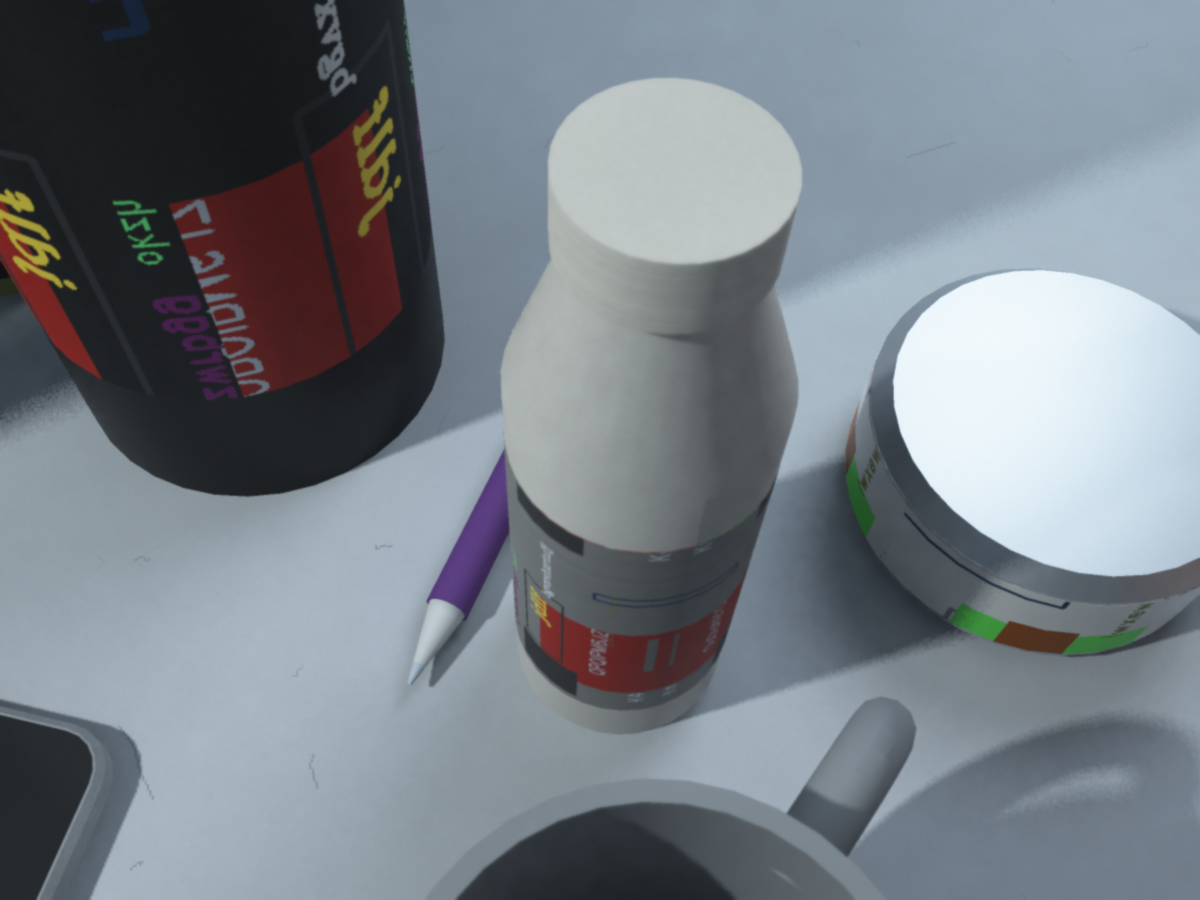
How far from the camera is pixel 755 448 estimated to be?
0.550 feet

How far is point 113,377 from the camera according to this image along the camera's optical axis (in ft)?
0.794

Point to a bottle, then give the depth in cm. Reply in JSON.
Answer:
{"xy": [648, 397], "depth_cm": 15.5}

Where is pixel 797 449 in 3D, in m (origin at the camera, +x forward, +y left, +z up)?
(0.289, -0.047, 0.000)

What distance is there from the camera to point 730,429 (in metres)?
0.162

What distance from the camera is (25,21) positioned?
0.164 metres

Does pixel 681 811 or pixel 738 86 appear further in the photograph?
pixel 738 86

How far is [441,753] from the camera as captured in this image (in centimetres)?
24.8

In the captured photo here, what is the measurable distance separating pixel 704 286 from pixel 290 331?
11.9cm

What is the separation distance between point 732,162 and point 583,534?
0.062 meters

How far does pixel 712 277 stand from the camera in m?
0.137

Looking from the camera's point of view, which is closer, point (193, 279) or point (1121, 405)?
point (193, 279)

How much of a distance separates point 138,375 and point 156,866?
9.6 centimetres

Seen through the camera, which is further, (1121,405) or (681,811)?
(1121,405)

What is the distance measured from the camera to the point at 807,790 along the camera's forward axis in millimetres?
168

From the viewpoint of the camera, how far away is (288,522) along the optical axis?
0.900 feet

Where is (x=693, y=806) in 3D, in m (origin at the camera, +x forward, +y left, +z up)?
(0.153, -0.012, -0.045)

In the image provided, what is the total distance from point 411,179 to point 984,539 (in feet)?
0.441
